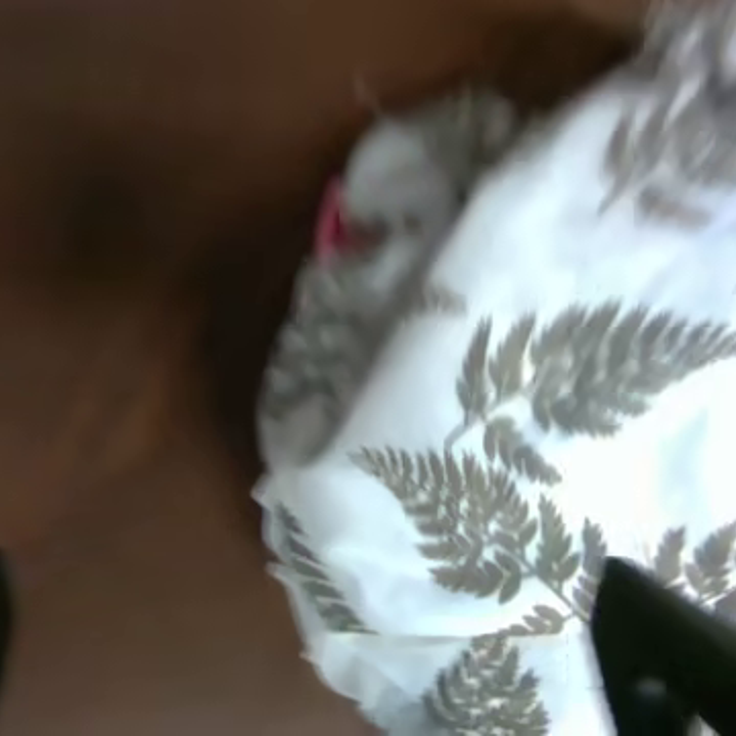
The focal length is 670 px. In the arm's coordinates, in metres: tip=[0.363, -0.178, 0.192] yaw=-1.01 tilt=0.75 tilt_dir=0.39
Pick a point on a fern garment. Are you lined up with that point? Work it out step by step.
Fern garment: pixel (581, 407)
Where the gripper would land, going straight down: (230, 589)
Gap right in the image ≈ 0.102 m
Gap up in the image ≈ 0.055 m
Image right, in the arm's axes = (cos(yaw), sin(yaw)) = (cos(-1.01), sin(-1.01)) = (0.532, -0.847)
Image up, in the arm's axes = (-sin(yaw), cos(yaw)) = (0.847, 0.532)
Move = gap right · image right + gap up · image up = 0.102 · (0.532, -0.847) + 0.055 · (0.847, 0.532) = (0.101, -0.057) m
New position = tip + move = (0.363, -0.178) + (0.101, -0.057) = (0.464, -0.235) m
Distance to move = √(0.101² + (-0.057)²) = 0.116 m
Lined up (within 0.02 m)? 0.116 ≥ 0.02, so no
